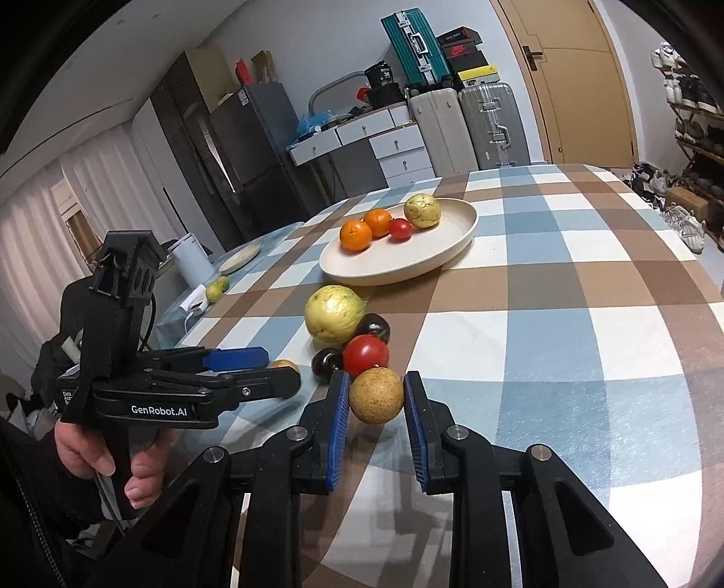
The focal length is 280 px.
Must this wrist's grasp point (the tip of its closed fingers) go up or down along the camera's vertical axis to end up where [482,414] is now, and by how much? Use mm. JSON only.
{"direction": "down", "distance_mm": 21}

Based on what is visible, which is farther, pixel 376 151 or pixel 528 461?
pixel 376 151

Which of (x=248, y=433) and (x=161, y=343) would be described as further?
(x=161, y=343)

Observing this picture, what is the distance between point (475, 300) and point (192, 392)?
0.688 feet

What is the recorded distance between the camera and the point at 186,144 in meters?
2.035

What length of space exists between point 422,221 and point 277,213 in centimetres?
228.3

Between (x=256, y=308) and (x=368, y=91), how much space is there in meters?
1.896

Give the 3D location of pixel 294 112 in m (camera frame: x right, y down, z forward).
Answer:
(-0.742, -1.853, 1.999)

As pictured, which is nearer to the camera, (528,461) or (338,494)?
(528,461)

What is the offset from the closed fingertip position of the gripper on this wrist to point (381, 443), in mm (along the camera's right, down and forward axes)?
(3, 40, 21)

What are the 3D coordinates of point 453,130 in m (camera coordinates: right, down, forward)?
(0.497, -1.154, 1.422)

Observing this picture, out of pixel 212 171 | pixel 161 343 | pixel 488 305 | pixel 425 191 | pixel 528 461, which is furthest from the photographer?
pixel 212 171

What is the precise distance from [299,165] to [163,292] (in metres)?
1.548

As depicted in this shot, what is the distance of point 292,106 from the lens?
197.0 centimetres

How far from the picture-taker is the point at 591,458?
0.092m

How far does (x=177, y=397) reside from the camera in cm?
11.1

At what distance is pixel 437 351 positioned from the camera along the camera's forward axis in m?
0.191

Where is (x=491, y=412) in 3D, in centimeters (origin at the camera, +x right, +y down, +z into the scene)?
(6.6, 5.6, 14.0)

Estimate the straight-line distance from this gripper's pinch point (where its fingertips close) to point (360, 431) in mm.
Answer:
50

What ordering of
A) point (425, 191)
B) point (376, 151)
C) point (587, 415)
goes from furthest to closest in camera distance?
point (376, 151), point (425, 191), point (587, 415)

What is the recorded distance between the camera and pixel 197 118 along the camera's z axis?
5.936ft

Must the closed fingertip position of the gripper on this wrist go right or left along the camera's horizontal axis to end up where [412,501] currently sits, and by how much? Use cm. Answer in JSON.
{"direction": "right", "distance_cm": 1.8}

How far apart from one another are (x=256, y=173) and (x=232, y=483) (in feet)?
8.351

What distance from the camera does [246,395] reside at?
0.147m

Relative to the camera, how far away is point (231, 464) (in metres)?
0.064

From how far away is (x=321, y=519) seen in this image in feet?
0.396

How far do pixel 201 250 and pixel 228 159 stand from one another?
167.9 centimetres
